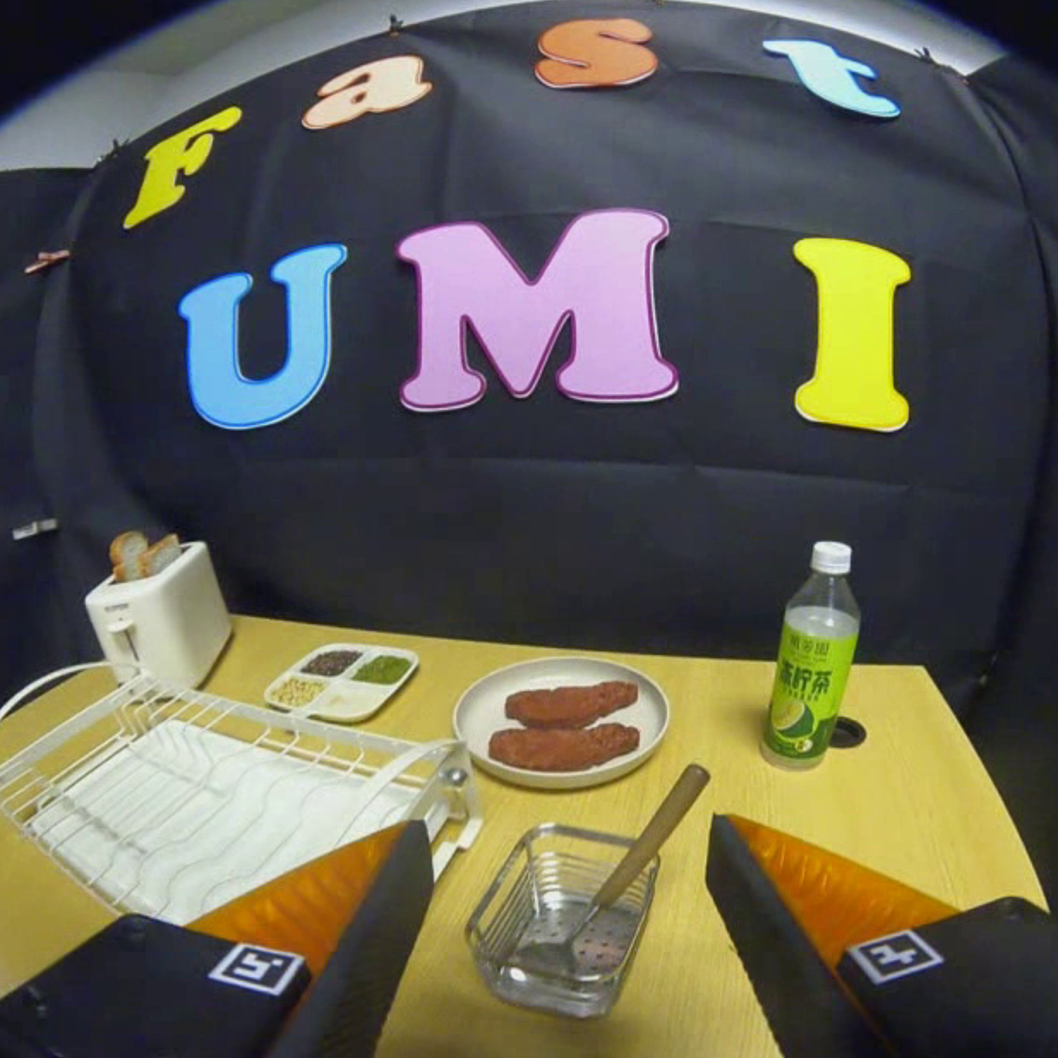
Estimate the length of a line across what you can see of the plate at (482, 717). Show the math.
Real size: about 19.3 cm
Edge pixels: (455, 723), (667, 723)
Size in pixels = 667 - 455 = 212 px
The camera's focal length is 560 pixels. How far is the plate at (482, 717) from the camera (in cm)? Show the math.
Depth = focal length * real size / size in pixels = 560 * 19.3 / 212 = 51.0 cm
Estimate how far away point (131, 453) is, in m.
0.732
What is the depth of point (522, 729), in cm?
47.8
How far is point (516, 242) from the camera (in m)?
0.548
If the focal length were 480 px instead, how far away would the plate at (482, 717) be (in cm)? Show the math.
Depth = focal length * real size / size in pixels = 480 * 19.3 / 212 = 43.7 cm
